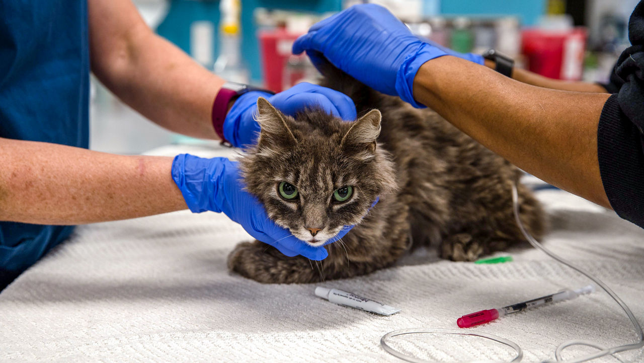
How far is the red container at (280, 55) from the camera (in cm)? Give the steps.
Edge pixels: (284, 28), (268, 89)
True span ≈ 11.9 cm
Apparent span = √((284 − 268)² + (89 − 28)²) = 63 px
Focal length ≈ 1050 px
Depth = focal length × true span ÷ apparent span = 1050 × 11.9 ÷ 63 = 198.3 cm
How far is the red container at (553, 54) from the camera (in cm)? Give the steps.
Edge pixels: (521, 50), (585, 50)
True span ≈ 12.9 cm
Apparent span = 585 − 521 = 64 px
Depth = focal length × true span ÷ apparent span = 1050 × 12.9 ÷ 64 = 211.6 cm
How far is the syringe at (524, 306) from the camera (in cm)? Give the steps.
Edge pixels: (457, 324), (593, 287)
True span ≈ 12.9 cm
Apparent span = √((593 − 457)² + (324 − 287)²) = 141 px
Depth = focal length × true span ÷ apparent span = 1050 × 12.9 ÷ 141 = 96.1 cm
